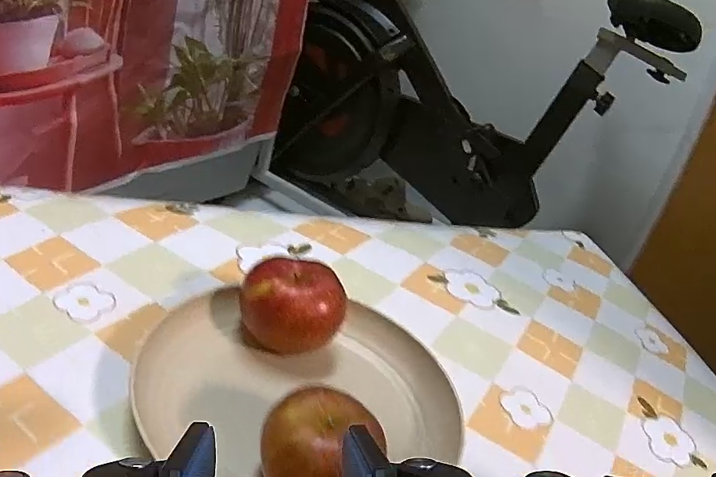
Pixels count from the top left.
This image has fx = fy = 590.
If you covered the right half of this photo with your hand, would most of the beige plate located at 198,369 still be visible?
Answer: yes
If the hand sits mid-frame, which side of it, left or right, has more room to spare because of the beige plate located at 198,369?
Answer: right
